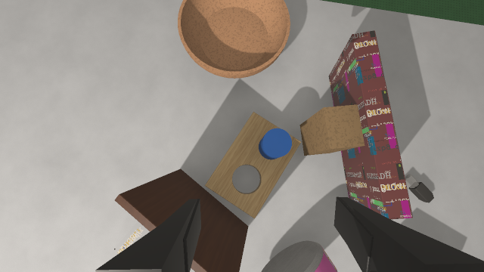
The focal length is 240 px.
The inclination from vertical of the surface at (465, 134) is 90 deg.
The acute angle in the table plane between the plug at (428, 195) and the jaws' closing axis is 49 deg.
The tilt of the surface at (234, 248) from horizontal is 77 deg.
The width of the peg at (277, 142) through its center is 3.2 cm.
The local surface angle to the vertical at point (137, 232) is 90 deg.
